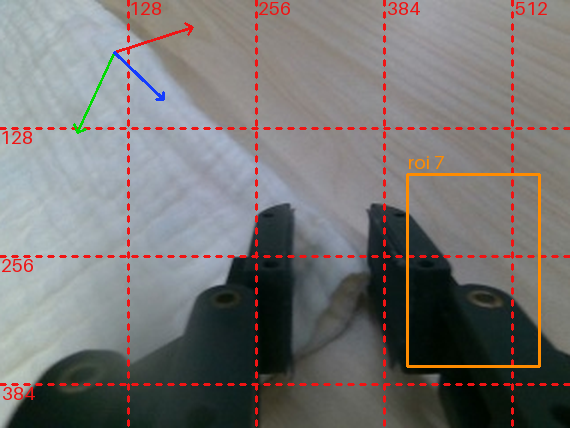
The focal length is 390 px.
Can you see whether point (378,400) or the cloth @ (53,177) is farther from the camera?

The cloth @ (53,177).

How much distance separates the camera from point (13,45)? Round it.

19 cm.

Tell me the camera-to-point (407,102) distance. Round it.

14 cm.

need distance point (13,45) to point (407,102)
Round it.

18 cm.

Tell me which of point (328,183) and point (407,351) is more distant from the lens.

Point (328,183).

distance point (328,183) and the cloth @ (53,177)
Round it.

9 cm.

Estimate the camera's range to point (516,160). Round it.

12 cm.

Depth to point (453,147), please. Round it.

13 cm.

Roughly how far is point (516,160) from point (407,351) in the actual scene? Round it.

8 cm.

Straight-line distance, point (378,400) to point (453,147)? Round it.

8 cm.

